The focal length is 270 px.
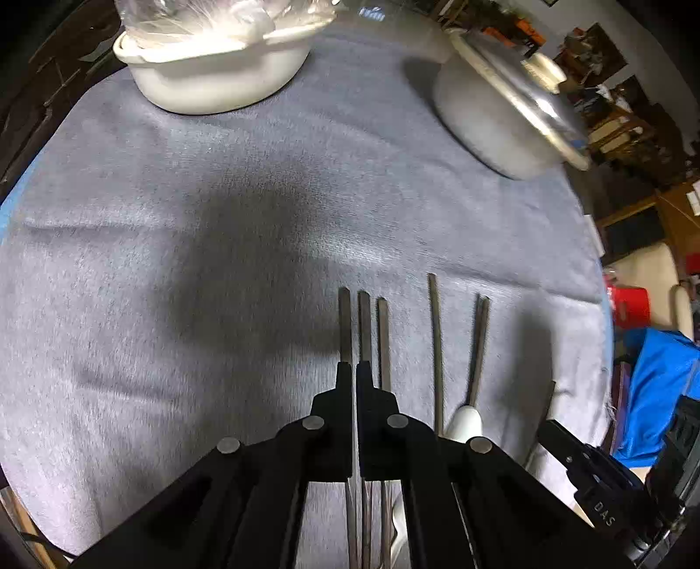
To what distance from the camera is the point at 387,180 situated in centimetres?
24.2

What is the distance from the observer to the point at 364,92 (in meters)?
0.269

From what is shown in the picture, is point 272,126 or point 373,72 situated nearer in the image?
point 272,126

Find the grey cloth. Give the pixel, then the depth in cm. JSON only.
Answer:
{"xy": [175, 262], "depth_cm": 17.1}

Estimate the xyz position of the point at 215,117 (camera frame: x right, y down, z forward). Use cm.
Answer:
(-13.7, -18.8, 20.3)

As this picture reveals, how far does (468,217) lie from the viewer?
265 millimetres

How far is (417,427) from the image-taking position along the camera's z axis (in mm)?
76

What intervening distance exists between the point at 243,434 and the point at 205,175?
0.211 meters

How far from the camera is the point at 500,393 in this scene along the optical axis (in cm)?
23.4

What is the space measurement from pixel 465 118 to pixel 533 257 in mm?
198

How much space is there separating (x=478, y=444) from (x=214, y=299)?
0.591 ft

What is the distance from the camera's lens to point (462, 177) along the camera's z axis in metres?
0.279

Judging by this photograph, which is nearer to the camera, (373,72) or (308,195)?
(308,195)

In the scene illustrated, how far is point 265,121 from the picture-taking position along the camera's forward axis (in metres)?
0.218

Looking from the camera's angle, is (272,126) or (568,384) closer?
(272,126)

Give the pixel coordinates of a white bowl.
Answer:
(210, 82)

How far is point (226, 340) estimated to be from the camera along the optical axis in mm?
173

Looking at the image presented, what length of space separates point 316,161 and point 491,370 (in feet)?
0.860

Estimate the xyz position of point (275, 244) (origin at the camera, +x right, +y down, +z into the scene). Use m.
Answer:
(-0.056, -0.043, 0.197)
